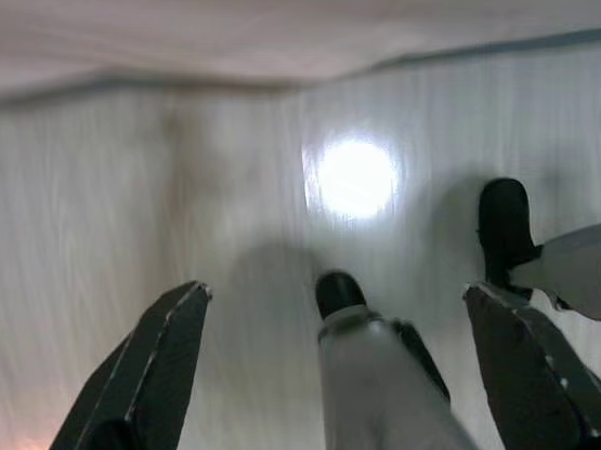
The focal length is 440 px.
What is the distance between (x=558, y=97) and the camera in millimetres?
617

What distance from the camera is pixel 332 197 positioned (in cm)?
63.2

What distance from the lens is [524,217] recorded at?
60.0cm

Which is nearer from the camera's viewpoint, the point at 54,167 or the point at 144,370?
the point at 144,370

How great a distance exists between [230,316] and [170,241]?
0.141m

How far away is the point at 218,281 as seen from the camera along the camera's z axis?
64.6 centimetres

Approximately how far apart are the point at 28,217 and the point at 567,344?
72.6 centimetres

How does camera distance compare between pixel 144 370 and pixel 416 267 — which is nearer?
pixel 144 370

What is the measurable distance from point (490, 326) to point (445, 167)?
0.558m

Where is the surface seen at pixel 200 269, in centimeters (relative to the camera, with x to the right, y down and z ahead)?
(-14.7, 6.7, 65.2)

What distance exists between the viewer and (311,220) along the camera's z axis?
2.066 ft

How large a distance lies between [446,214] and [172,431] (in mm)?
604

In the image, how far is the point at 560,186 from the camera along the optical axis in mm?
632

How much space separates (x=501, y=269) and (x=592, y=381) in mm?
582

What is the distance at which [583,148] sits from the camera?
62.6 cm

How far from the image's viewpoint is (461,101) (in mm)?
611

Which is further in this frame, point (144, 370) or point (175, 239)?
point (175, 239)

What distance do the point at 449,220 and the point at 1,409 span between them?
2.424 feet

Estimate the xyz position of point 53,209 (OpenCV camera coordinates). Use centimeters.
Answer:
(-36.2, -2.3, 64.6)

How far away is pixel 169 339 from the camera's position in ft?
0.268

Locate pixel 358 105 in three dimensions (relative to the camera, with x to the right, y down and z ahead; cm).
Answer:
(8.1, -16.6, 60.9)
